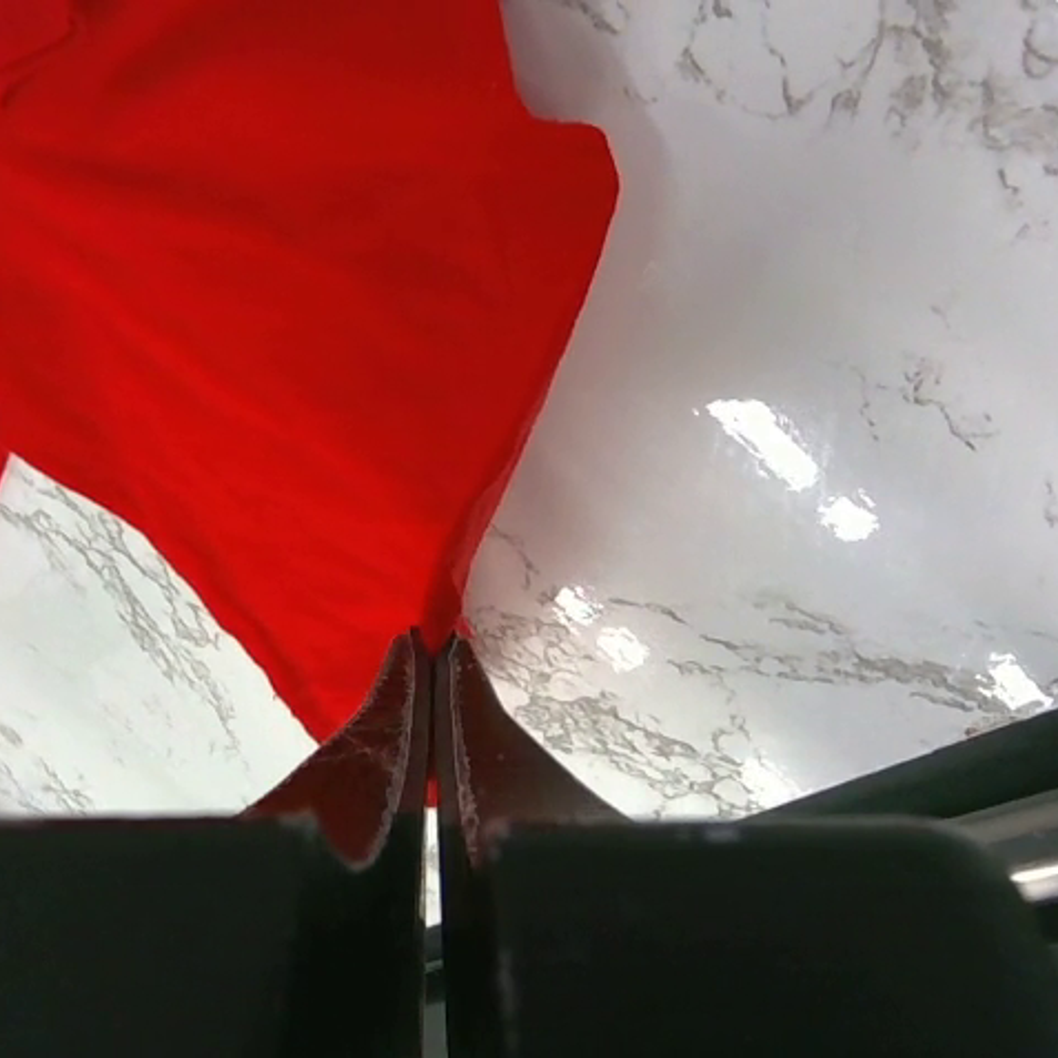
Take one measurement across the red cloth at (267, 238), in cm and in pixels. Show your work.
Actual size ≈ 12.1 cm
Edges: (68, 49), (509, 467)
Size in the image = √((509 − 68)² + (467 − 49)²) = 608 px
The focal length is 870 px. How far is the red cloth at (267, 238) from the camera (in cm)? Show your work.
Depth = focal length × actual size / size in the image = 870 × 12.1 / 608 = 17.3 cm
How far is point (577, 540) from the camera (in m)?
0.193
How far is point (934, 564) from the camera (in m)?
0.162
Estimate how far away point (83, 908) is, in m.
0.032
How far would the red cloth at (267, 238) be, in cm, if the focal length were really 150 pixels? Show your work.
Depth = focal length × actual size / size in the image = 150 × 12.1 / 608 = 3.0 cm
